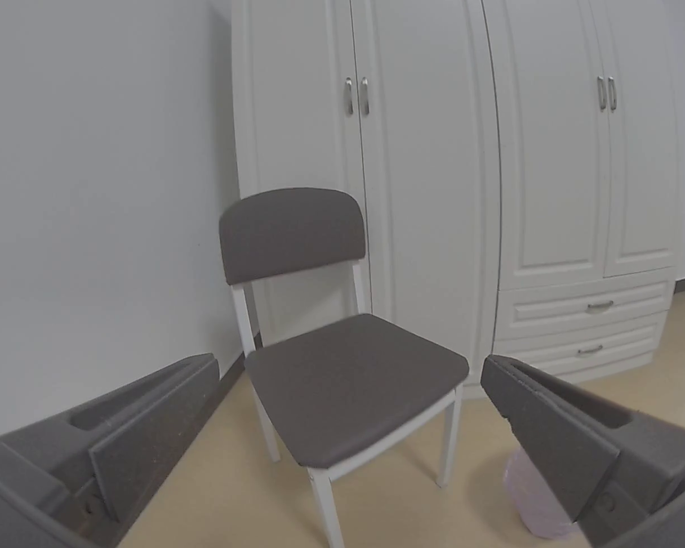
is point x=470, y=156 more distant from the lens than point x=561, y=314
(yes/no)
No
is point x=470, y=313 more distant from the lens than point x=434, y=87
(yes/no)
Yes
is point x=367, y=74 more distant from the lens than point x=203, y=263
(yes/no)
No
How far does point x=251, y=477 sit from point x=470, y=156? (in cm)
113
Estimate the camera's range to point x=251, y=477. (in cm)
78
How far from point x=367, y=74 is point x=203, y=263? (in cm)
85
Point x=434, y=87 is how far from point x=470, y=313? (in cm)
69
